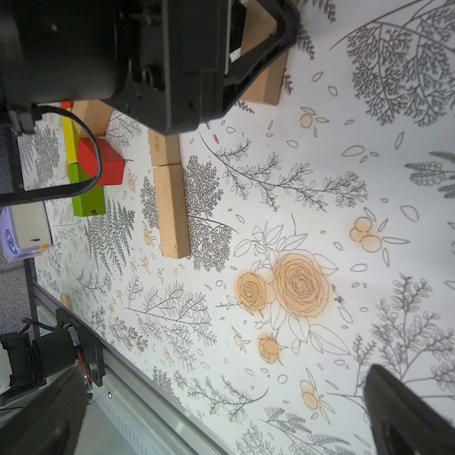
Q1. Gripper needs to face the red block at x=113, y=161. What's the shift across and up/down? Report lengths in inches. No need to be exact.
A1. 5 inches to the left and 0 inches up.

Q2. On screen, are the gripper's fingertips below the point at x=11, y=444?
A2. No.

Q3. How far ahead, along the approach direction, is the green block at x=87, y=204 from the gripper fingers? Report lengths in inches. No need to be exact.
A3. Approx. 10 inches.

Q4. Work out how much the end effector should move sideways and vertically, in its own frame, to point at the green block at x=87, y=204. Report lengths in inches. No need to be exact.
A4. 7 inches to the left and 2 inches down.

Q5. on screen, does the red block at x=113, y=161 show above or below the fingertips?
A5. Above.

